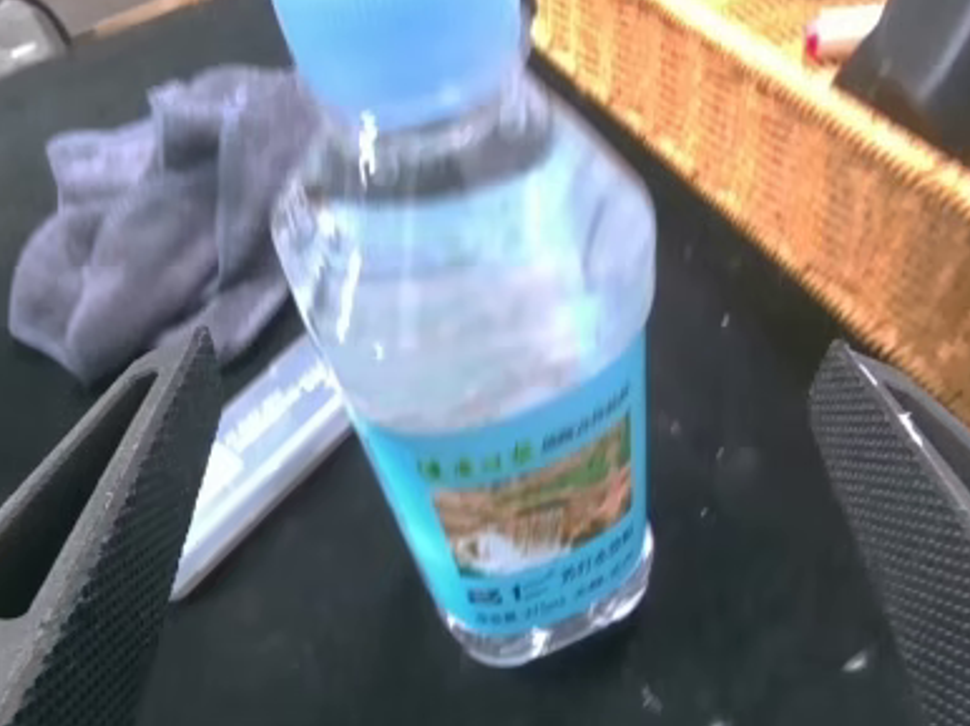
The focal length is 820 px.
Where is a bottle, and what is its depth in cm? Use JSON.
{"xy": [463, 229], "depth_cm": 11.5}
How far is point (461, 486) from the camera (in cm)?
14.3
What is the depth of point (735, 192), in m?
0.289
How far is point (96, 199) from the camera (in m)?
0.314
